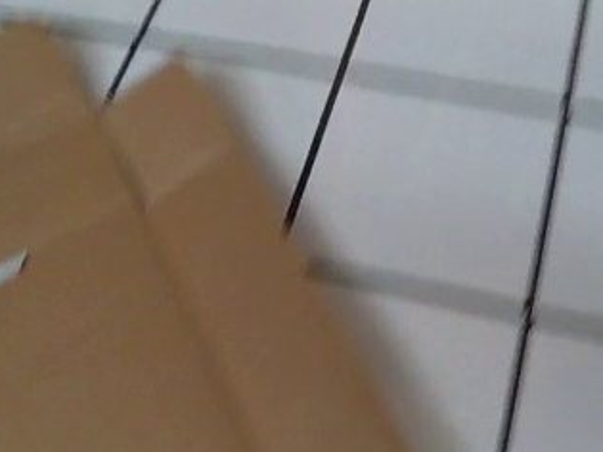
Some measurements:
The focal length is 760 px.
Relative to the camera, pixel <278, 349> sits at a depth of 11.0 in.
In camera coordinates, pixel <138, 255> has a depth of 12.1 in.
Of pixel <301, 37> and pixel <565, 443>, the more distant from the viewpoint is pixel <301, 37>.
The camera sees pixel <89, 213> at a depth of 12.6 in.
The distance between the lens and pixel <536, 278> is 11.3 in.
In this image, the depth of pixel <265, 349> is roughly 11.1 in.
